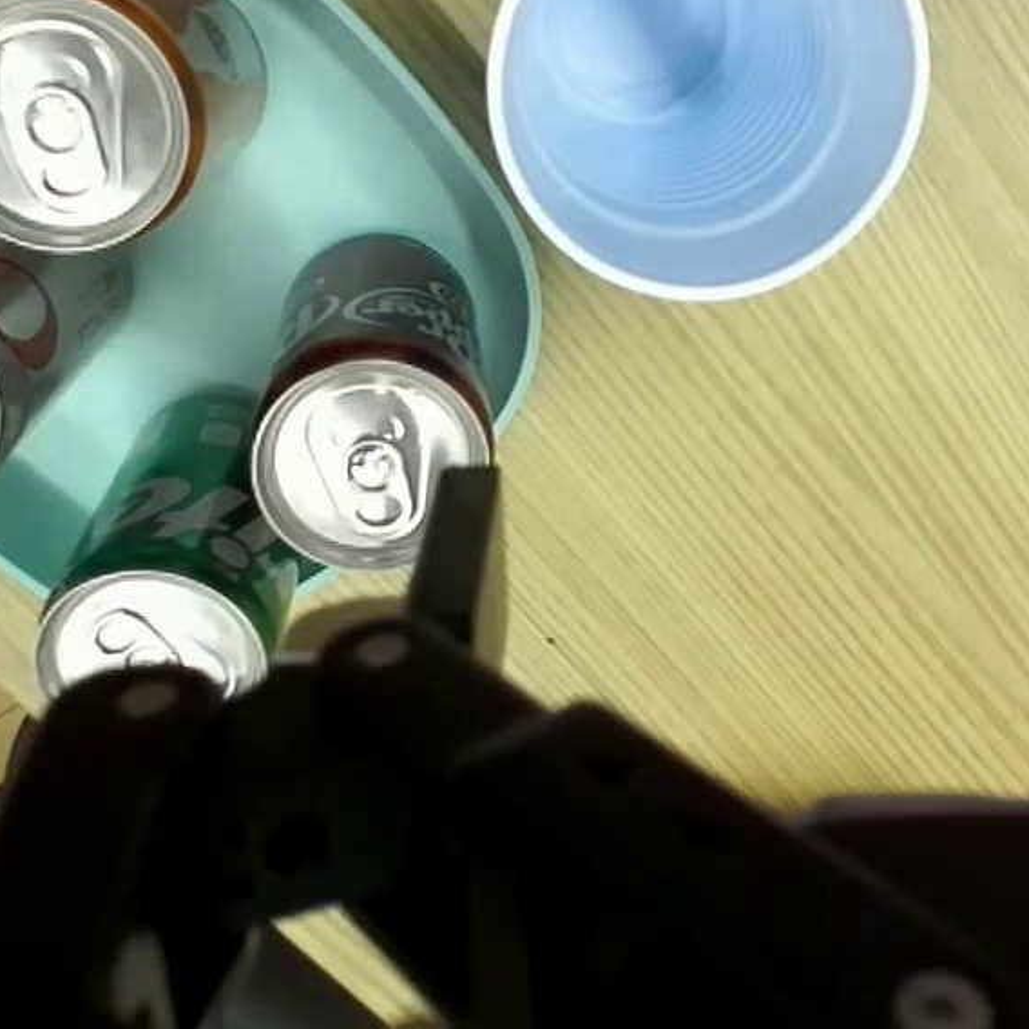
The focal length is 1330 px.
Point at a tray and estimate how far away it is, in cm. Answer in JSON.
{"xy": [354, 165], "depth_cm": 38.8}
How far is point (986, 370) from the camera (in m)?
0.432
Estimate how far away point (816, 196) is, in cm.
30.8
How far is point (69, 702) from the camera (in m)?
0.107
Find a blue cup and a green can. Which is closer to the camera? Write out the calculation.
Blue cup: pixel (709, 57), depth: about 37.3 cm
Green can: pixel (185, 573), depth: about 31.4 cm
Compare the depths: 31.4 < 37.3
Closer to the camera: green can
